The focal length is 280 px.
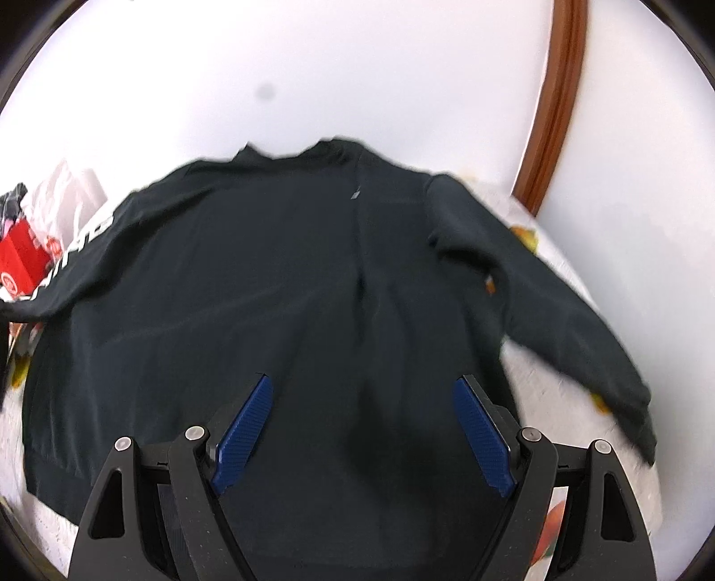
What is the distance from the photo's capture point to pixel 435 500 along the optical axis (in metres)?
0.14

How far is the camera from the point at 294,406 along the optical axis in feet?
0.60

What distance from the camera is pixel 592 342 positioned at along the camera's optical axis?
0.24 metres

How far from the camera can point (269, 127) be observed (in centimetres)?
42.3

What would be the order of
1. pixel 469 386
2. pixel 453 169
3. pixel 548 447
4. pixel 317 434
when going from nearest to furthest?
pixel 548 447 → pixel 469 386 → pixel 317 434 → pixel 453 169

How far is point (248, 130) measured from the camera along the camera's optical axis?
1.384 ft

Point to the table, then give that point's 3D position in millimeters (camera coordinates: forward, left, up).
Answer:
(577,393), at (195, -208, -86)

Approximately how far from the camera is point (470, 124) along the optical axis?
453 millimetres

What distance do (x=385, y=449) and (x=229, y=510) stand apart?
0.12 metres

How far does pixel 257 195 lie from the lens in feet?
1.26

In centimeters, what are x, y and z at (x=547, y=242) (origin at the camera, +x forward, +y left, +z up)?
(36.5, -30.2, 9.9)

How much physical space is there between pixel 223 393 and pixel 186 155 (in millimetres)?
529

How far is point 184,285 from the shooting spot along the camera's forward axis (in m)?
0.25

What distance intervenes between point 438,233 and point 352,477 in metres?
0.26

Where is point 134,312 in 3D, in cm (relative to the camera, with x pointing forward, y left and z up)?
(22.0, 24.1, -1.0)

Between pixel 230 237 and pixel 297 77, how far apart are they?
0.33 m

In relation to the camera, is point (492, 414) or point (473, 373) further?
point (473, 373)

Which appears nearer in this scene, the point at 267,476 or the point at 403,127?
the point at 267,476
